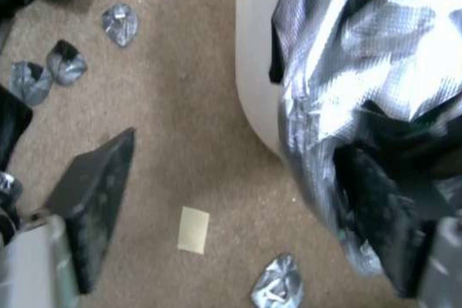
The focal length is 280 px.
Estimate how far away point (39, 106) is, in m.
0.402
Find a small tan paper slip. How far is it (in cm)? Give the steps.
Position in the image: (193, 229)
Opposite edges: (179, 228), (207, 232)
Size in pixels = √((207 − 179)² + (232 − 228)²) = 28 px
Actual size ≈ 3.6 cm
Depth = focal length × actual size / size in pixels = 280 × 3.6 / 28 = 36.0 cm
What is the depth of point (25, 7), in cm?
44.1
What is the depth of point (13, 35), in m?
0.430
